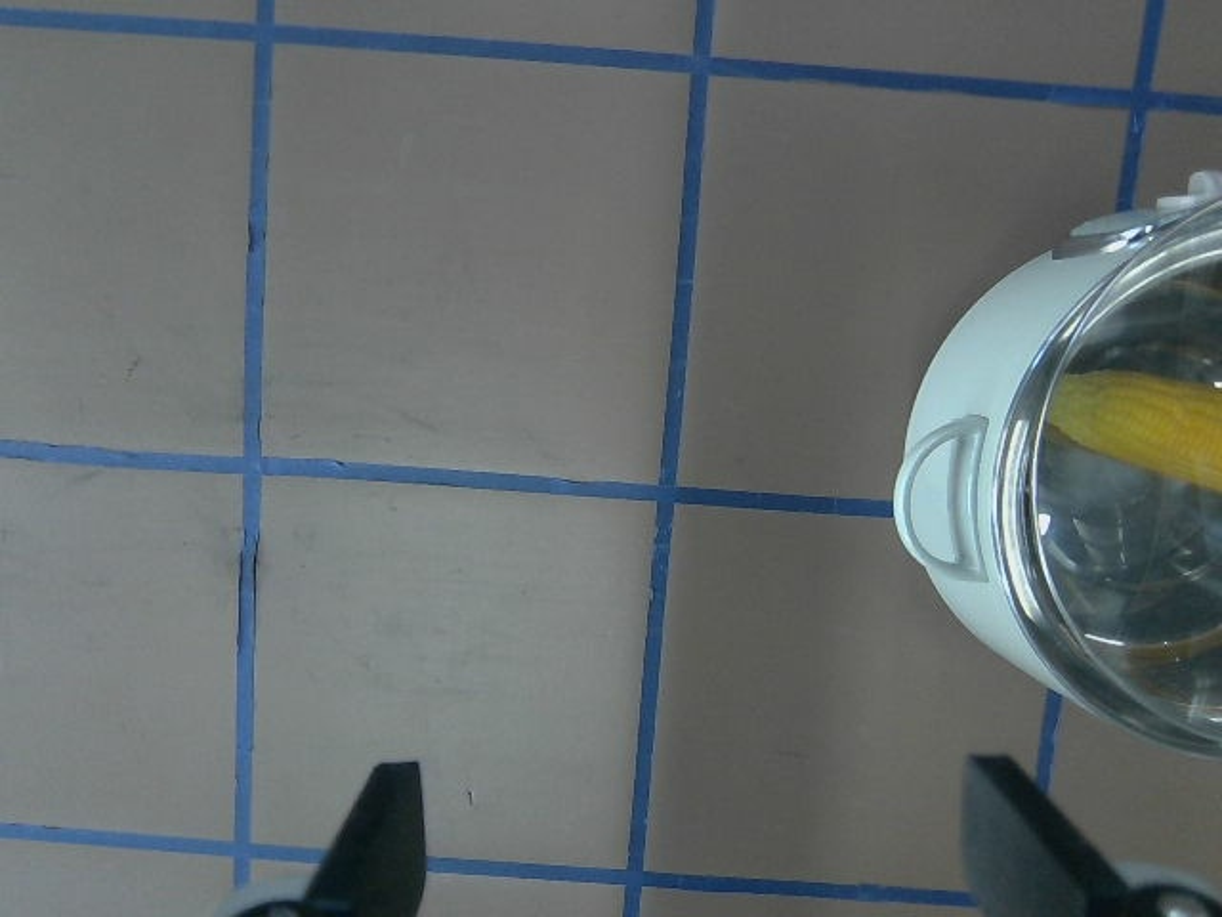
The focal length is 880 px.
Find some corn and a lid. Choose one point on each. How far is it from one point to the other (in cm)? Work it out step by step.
Corn: pixel (1148, 421), depth ≈ 41.2 cm
Lid: pixel (1110, 488), depth ≈ 46.5 cm
Offset across the image ≈ 3.5 cm
Depth offset = 46.5 − 41.2 = 5.3 cm
Straight-line distance = √(offset across the image² + depth offset²) = √(3.5² + 5.3²) = 6.4 cm
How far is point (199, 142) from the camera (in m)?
0.487
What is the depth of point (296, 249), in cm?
49.4
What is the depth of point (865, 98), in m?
0.482
